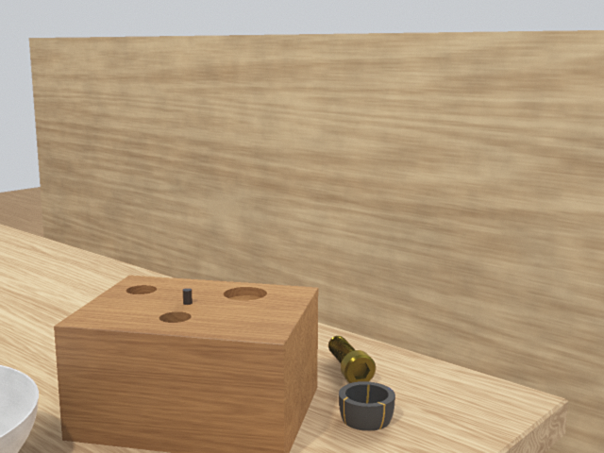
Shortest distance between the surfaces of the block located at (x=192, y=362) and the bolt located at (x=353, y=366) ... 0.019 m
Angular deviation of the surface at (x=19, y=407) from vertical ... 30 degrees
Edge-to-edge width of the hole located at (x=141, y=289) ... 0.022 m
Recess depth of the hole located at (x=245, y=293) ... 0.007 m
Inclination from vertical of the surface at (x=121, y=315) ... 90 degrees
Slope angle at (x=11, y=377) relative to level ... 81 degrees
